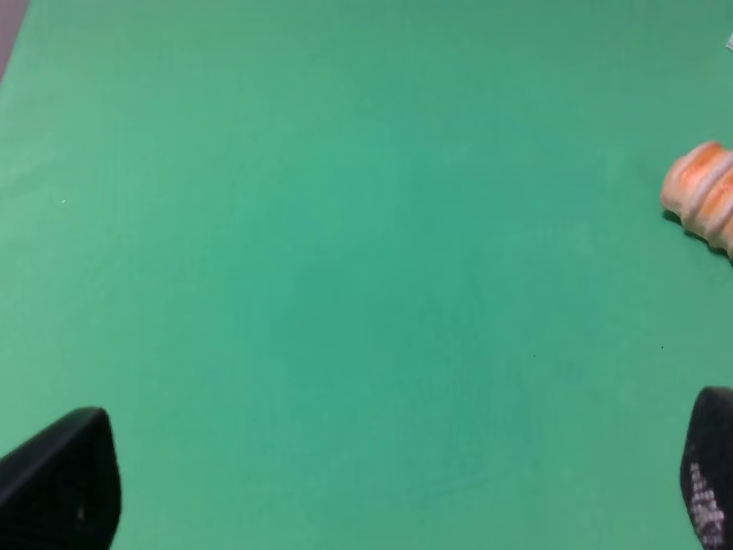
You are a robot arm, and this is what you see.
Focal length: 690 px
The depth at point x=698, y=80 is 491 millimeters.
The loaf located at x=701, y=195 has a depth from the camera of 402 millimeters.
The depth of point x=54, y=136 is 461 millimeters.
The depth of point x=55, y=222 is 425 millimeters.
Ranking point x=291, y=366 and point x=62, y=532 by depth, the farther comes out as point x=291, y=366.
As far as I can tell, point x=459, y=261 is 412 millimeters from the camera.
From the viewpoint of this photo, point x=202, y=421 is 360 millimeters away.
